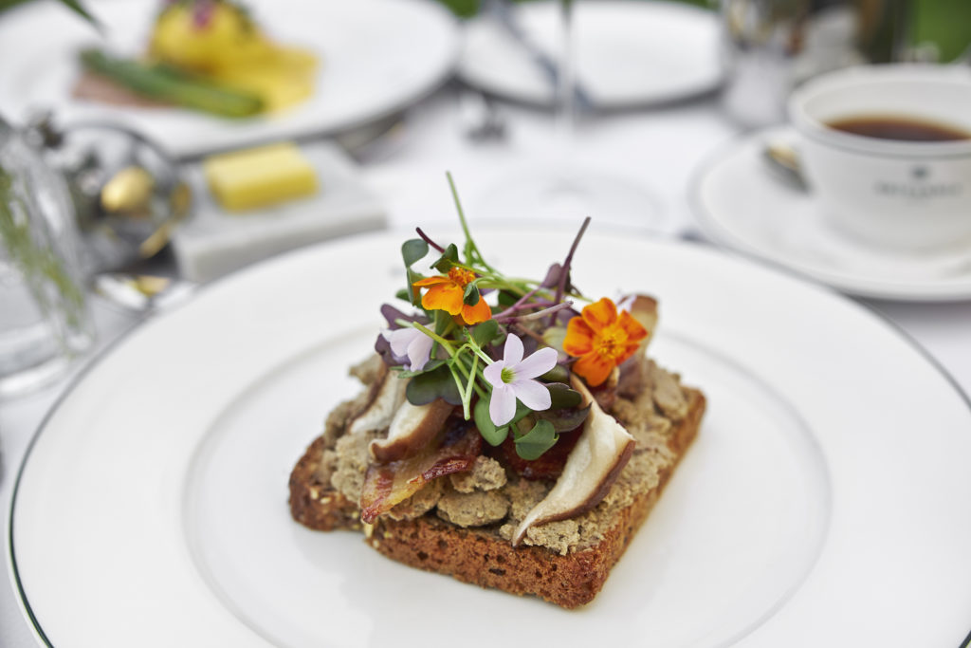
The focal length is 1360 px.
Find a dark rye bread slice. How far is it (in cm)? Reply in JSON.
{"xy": [485, 545], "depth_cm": 37.4}
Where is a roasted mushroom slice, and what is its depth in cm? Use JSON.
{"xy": [584, 469], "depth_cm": 37.0}
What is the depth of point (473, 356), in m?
0.376
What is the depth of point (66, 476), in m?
0.393
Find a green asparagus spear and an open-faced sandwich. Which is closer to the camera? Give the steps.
Green asparagus spear: at (172, 85), depth ~ 65.1 cm
Open-faced sandwich: at (502, 428), depth ~ 36.8 cm
Depths: 36.8 < 65.1
Closer to the camera: open-faced sandwich
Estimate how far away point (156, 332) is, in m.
0.452
